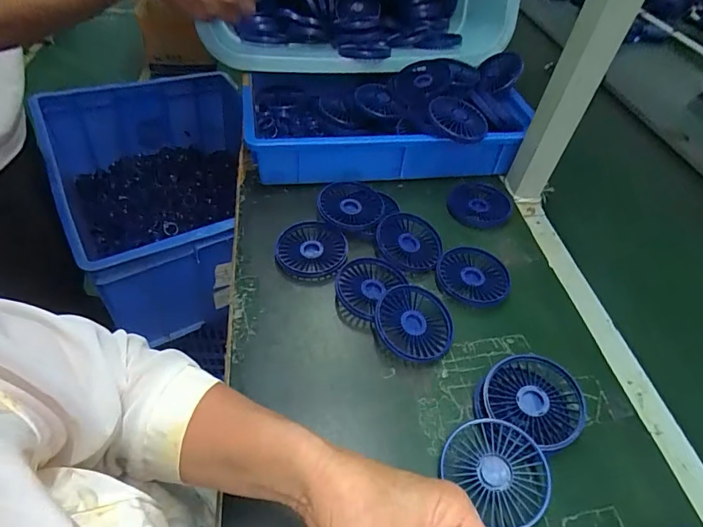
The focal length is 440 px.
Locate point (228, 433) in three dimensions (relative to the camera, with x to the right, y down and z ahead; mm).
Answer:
(-80, 111, 287)

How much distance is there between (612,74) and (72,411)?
5.222ft

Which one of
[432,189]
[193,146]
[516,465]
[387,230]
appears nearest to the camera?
[516,465]

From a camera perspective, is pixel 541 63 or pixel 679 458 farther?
pixel 541 63

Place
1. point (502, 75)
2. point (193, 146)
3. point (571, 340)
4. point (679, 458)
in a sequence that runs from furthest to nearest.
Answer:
point (193, 146) → point (502, 75) → point (571, 340) → point (679, 458)

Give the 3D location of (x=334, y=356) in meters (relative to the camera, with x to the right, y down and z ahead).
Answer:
(-0.018, 0.097, 0.459)

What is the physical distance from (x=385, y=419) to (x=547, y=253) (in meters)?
0.321

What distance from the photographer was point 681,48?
49.97 inches

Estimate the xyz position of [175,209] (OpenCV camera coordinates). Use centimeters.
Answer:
(-37.6, -11.6, 93.7)

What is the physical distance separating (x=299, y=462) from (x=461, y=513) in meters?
0.098

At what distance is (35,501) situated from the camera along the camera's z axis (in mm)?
174

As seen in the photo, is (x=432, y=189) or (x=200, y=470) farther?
(x=432, y=189)

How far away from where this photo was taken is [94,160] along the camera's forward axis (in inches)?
38.70

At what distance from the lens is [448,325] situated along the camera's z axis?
18.63 inches

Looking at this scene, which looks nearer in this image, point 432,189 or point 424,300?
point 424,300

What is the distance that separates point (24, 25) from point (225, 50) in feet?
1.414

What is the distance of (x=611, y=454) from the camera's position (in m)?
0.404

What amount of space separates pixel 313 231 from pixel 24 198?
0.369m

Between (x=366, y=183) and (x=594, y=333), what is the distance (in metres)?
0.350

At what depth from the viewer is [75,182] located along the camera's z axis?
3.263 ft

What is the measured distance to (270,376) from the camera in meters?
0.439

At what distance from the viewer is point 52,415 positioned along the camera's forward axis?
0.232 metres

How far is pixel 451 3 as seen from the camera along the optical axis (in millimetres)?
891
